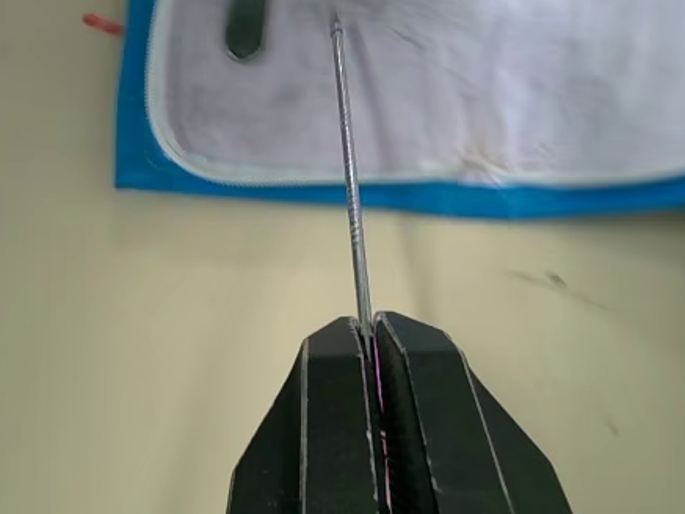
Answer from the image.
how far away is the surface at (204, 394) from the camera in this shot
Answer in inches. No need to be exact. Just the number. 6
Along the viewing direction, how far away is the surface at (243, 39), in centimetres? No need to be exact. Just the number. 17
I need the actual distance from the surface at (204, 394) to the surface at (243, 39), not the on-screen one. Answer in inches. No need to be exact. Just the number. 4
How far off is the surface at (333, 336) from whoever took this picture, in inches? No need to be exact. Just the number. 3
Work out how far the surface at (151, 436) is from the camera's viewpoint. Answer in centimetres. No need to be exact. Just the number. 14
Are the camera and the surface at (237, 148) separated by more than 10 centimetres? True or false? True
